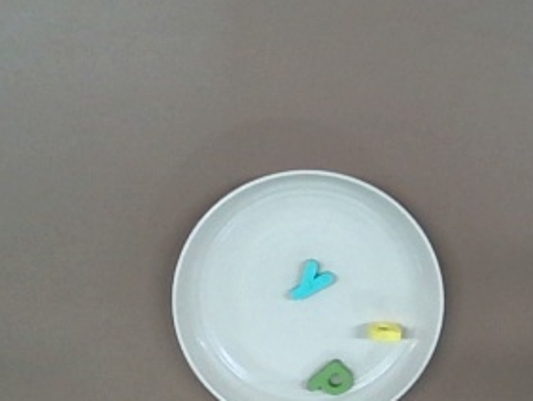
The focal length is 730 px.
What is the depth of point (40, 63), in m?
0.520
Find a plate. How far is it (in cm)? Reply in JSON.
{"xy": [307, 258], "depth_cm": 54.7}
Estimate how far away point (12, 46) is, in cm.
51.8
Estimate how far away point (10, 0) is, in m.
0.511
